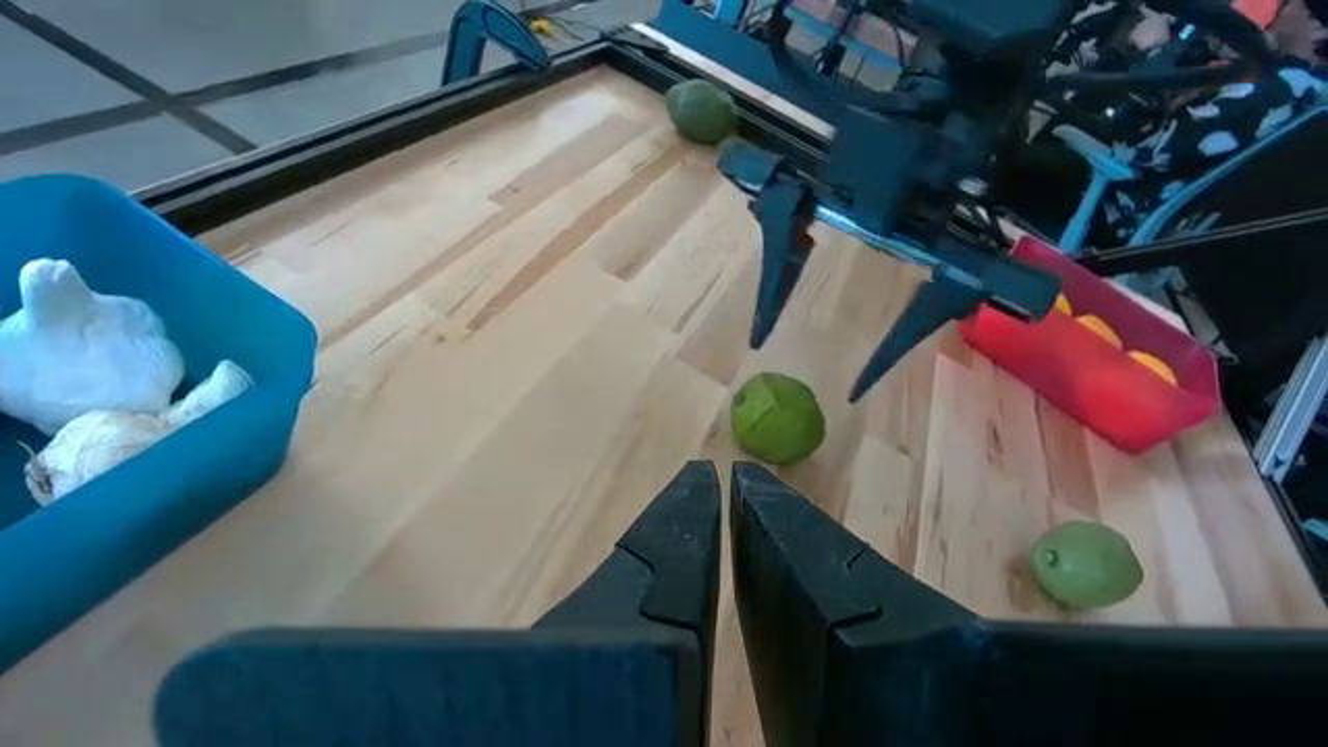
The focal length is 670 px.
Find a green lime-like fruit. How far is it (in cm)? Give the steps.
Location: (777, 418)
Endpoints: (731, 419), (822, 419)
Apparent size = 822 − 731 = 91 px
True size ≈ 5.0 cm
Depth = focal length × true size ÷ apparent size = 670 × 5.0 ÷ 91 = 36.8 cm
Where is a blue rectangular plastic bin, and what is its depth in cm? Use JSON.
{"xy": [79, 542], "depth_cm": 18.8}
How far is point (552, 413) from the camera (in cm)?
34.2
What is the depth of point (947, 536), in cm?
38.5
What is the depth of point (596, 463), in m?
0.33
